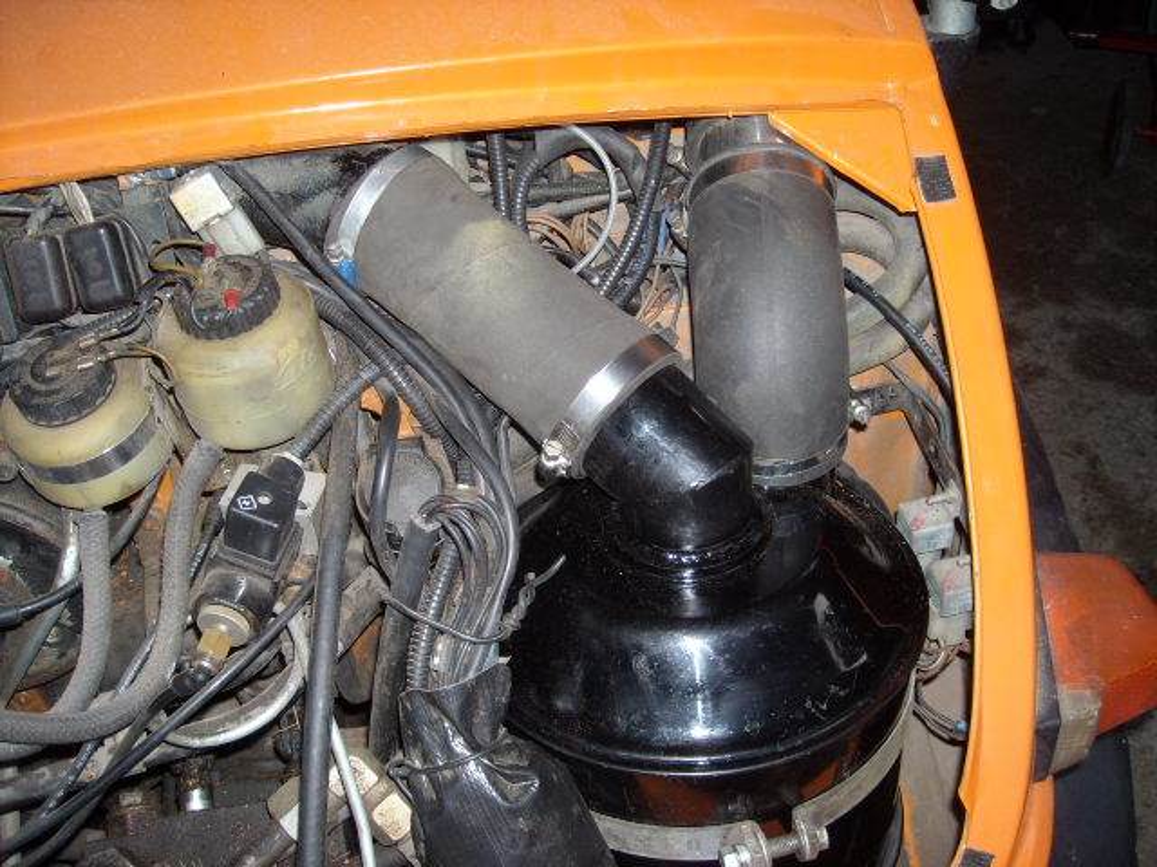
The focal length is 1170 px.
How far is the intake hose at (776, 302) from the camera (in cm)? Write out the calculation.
Endpoints: (757, 115), (778, 488)
Actual span ≈ 22.3 cm
Apparent span = √((778 − 757)² + (488 − 115)²) = 374 px
Distance from the camera = focal length × actual span / apparent span = 1170 × 22.3 / 374 = 69.8 cm
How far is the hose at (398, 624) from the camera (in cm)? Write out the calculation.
Endpoints: (425, 518), (376, 758)
Actual span ≈ 14.5 cm
Apparent span = √((425 − 376)² + (758 − 518)²) = 245 px
Distance from the camera = focal length × actual span / apparent span = 1170 × 14.5 / 245 = 69.2 cm
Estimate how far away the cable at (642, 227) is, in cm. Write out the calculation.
Endpoints: (669, 125), (624, 308)
Actual span ≈ 13.2 cm
Apparent span = √((669 − 624)² + (308 − 125)²) = 188 px
Distance from the camera = focal length × actual span / apparent span = 1170 × 13.2 / 188 = 82.1 cm
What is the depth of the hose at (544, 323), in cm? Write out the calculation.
Endpoints: (344, 199), (754, 528)
Actual span ≈ 29.6 cm
Apparent span = √((754 − 344)² + (528 − 199)²) = 526 px
Distance from the camera = focal length × actual span / apparent span = 1170 × 29.6 / 526 = 65.8 cm
